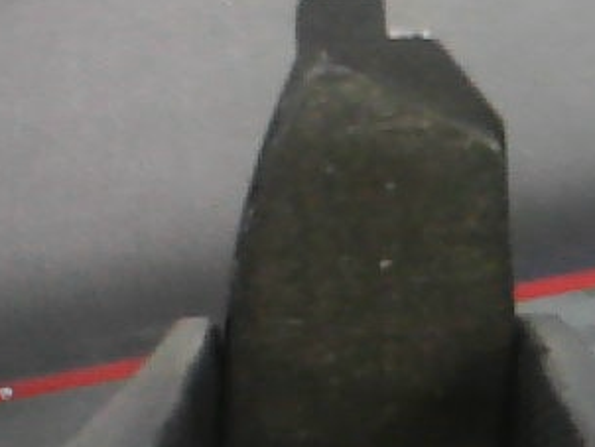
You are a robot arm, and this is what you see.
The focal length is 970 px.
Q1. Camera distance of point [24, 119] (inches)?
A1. I'd say 24.3 in.

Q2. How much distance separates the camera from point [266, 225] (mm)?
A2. It's roughly 88 mm from the lens.

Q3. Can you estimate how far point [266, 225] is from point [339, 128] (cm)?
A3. About 1.2 cm apart.

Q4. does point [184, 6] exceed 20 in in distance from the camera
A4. yes

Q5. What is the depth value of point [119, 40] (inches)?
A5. Somewhere near 26.9 in.

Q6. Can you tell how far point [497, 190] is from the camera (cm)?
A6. Approximately 10.3 cm.

